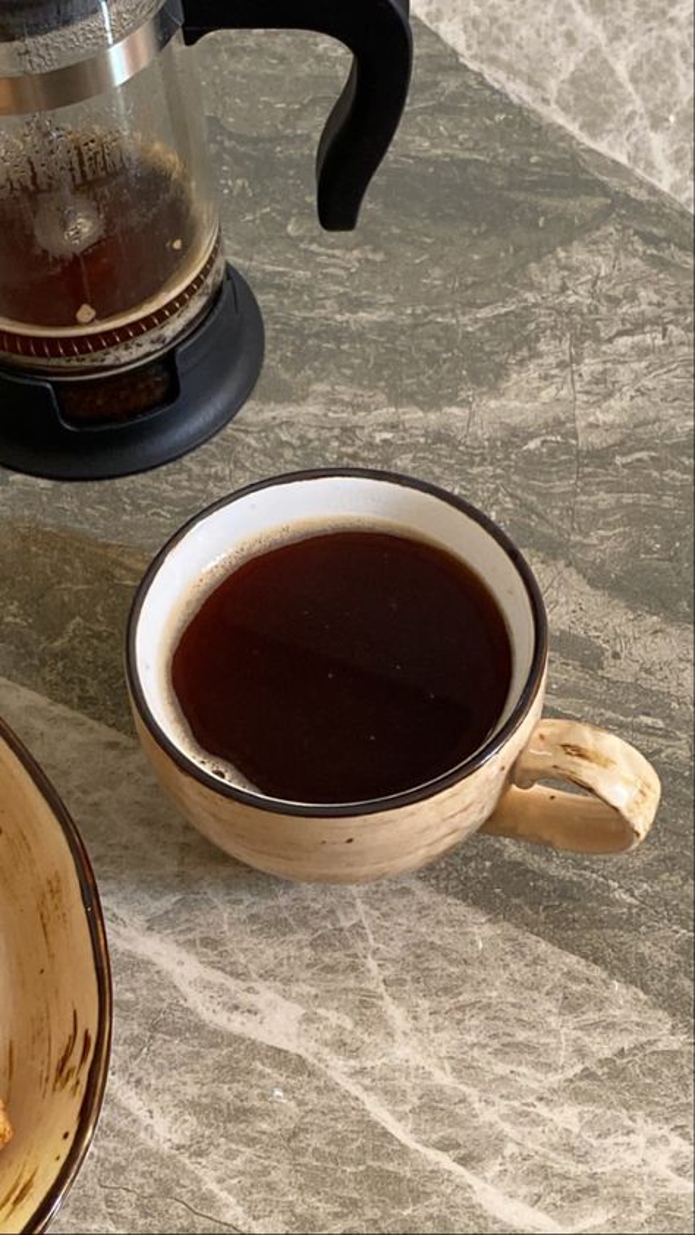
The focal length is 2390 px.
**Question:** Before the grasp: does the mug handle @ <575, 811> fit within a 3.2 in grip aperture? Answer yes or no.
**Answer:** Yes

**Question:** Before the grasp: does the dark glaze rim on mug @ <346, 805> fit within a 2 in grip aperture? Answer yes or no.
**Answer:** No

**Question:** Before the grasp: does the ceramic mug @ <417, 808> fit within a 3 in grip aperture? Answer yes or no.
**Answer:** No

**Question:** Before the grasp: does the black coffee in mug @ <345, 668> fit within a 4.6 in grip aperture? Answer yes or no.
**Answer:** Yes

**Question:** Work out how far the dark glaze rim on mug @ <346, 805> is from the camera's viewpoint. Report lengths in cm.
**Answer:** 53.3 cm

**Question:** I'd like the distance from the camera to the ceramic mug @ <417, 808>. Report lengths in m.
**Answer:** 0.534 m

